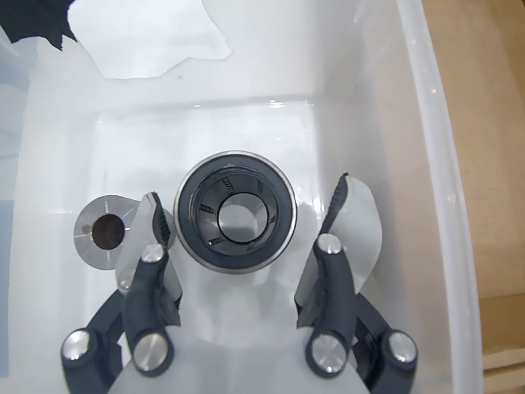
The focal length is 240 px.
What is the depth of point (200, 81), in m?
0.156
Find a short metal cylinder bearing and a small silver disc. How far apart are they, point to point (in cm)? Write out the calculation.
Short metal cylinder bearing: at (237, 217), depth ≈ 16.8 cm
Small silver disc: at (101, 234), depth ≈ 12.2 cm
Difference in the image plane ≈ 6.8 cm
Depth difference = 16.8 - 12.2 = 4.6 cm
Total distance = sqrt(difference in the image plane^2 + depth difference^2) = sqrt(6.8^2 + 4.6^2) = 8.2 cm
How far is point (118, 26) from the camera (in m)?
0.111
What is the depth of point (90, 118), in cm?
18.5
